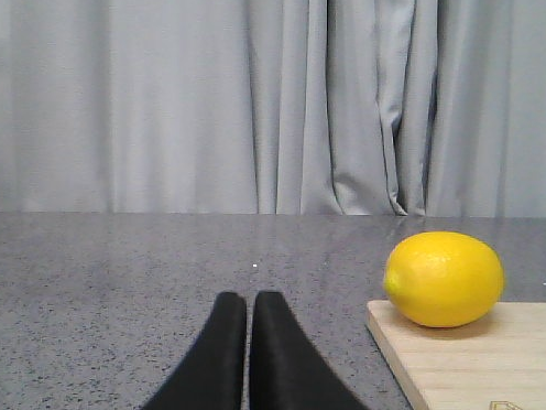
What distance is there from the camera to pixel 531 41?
0.738 meters

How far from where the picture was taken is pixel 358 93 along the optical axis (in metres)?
0.703

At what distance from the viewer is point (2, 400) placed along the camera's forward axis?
318 mm

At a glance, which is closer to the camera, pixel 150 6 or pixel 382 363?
pixel 382 363

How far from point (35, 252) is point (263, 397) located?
53.1cm

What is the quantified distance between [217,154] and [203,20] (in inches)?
6.81

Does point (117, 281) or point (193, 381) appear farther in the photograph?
point (117, 281)

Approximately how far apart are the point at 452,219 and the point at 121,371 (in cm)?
54.1

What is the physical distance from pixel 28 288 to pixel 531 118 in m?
0.671

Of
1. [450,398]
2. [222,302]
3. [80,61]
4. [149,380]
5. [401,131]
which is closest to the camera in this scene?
[222,302]

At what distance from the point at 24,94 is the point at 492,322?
58.5 cm

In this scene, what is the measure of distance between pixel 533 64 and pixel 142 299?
0.607 metres

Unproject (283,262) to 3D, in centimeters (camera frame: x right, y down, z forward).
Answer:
(1.1, 5.9, 56.1)

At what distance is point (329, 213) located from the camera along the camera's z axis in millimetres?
757

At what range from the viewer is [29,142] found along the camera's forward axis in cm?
68.8

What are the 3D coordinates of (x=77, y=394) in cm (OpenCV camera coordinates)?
(-11.6, 11.2, 32.7)

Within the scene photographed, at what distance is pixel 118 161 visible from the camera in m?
0.727

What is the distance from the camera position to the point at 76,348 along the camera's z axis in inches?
14.86

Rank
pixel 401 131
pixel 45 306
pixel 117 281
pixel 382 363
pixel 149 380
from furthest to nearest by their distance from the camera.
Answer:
pixel 401 131 → pixel 117 281 → pixel 45 306 → pixel 382 363 → pixel 149 380

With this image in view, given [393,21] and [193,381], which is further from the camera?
[393,21]

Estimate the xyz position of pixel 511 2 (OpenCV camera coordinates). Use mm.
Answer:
(315, -268, 726)

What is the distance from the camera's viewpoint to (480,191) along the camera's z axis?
79.0cm

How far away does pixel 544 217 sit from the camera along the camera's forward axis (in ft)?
2.575
